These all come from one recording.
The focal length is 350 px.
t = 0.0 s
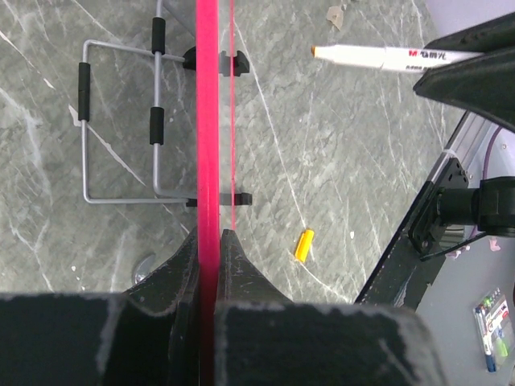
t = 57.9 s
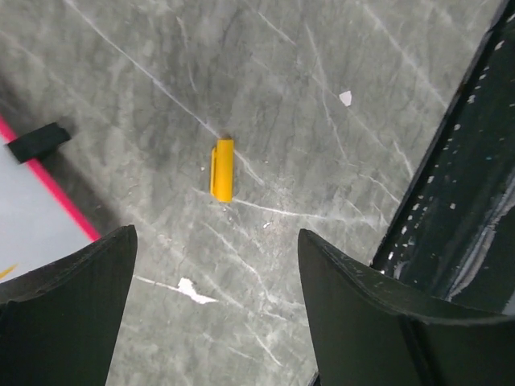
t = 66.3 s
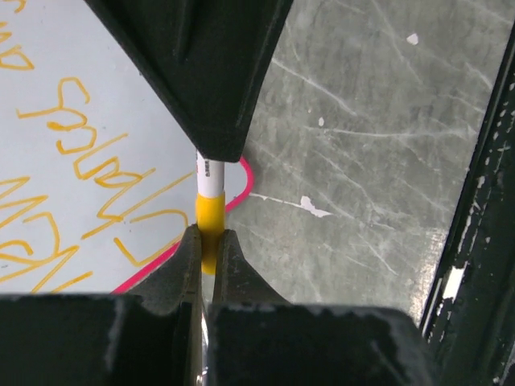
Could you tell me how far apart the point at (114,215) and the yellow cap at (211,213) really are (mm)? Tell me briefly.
Close to 185 mm.
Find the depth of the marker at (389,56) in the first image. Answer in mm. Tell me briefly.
Estimated at 149 mm.
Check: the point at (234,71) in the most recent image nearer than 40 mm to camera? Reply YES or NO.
NO.
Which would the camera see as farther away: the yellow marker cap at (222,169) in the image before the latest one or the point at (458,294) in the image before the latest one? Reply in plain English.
The point at (458,294) in the image before the latest one, I'd say.
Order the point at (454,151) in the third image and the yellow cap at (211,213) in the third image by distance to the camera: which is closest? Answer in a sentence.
The yellow cap at (211,213) in the third image is nearer.
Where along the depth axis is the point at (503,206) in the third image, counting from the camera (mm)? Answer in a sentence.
The depth is 312 mm.
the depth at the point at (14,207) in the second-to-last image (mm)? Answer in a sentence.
It's about 185 mm away.
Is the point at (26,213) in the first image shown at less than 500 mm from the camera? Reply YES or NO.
YES.
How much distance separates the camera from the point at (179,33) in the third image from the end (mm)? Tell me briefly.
Close to 366 mm.
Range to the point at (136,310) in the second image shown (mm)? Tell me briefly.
Around 253 mm.
